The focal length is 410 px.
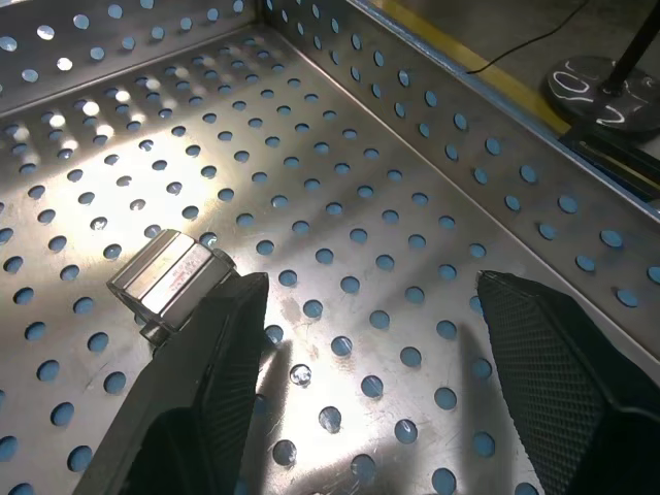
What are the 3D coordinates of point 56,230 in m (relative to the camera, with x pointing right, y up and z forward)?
(-0.104, 0.008, 0.152)

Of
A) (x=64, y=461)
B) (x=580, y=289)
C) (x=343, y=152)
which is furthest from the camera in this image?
(x=343, y=152)

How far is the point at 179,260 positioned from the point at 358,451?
73mm

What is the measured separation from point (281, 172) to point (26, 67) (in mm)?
126

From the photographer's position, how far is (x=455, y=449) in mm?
113

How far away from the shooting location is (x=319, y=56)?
0.206 metres

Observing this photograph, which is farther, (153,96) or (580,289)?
(153,96)

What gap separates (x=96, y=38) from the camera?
18.8 cm

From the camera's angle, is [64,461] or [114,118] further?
[114,118]

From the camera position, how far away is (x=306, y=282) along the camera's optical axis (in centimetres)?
14.4

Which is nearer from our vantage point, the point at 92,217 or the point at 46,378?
the point at 46,378

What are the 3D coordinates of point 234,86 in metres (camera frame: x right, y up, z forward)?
(-0.047, 0.083, 0.202)

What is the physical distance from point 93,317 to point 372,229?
103mm

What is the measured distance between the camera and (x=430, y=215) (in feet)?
0.536

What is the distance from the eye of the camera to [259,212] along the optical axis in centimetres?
16.0

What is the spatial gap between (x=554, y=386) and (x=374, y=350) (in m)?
0.065

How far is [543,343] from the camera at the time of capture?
2.89 inches

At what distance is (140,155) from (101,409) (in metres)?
0.107

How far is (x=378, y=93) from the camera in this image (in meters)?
0.184

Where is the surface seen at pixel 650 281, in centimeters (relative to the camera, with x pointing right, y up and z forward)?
(10.3, -0.9, 12.8)

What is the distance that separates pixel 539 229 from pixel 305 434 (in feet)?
0.361

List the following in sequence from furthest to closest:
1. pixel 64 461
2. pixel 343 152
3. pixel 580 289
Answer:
pixel 343 152 → pixel 580 289 → pixel 64 461

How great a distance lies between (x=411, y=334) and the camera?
13.3 centimetres
